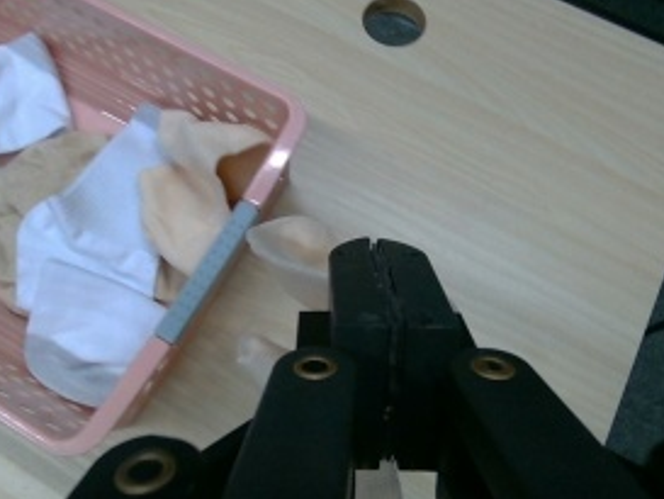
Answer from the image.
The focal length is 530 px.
In this image, the depth of point column 529, row 169 is roughly 37.2 centimeters.
From the lens, point column 436, row 144 is about 37.6 centimeters away.
The distance of point column 290, row 317 from point column 285, row 205 is about 7.6 centimeters.
Comparing point column 546, row 37 and point column 616, row 261, the more distant object is point column 546, row 37.
Along the camera's viewing axis, point column 285, row 205 is 35.7 centimeters out.
The distance from the camera to point column 290, row 317 comes out to 33.3 centimeters.
Point column 448, row 249 appears at a camera distance of 35.3 centimeters.
